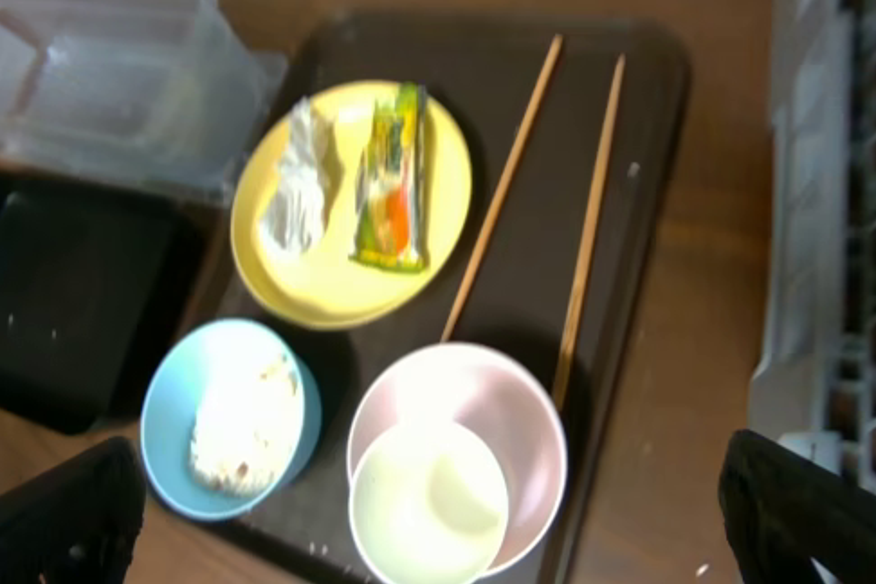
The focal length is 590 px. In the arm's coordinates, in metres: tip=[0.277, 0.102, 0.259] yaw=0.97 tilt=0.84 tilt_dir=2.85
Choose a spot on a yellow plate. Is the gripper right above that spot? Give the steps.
Yellow plate: at (327, 292)
Where the gripper would land: (563, 490)
Offset right in the image ~ -0.157 m
Offset up in the image ~ 0.130 m
Image right, in the arm's axes = (cos(yaw), sin(yaw)) = (cos(0.97), sin(0.97)) = (0.565, 0.825)
Image up, in the arm's axes = (-sin(yaw), cos(yaw)) = (-0.825, 0.565)
Move = offset right * image right + offset up * image up = -0.157 * (0.565, 0.825) + 0.130 * (-0.825, 0.565) = (-0.196, -0.056) m
New position = tip + move = (0.277, 0.102) + (-0.196, -0.056) = (0.081, 0.046) m
Length of the move = sqrt((-0.196)**2 + (-0.056)**2) = 0.204 m
Lined up (within 0.02 m)? 0.204 >= 0.02, so no
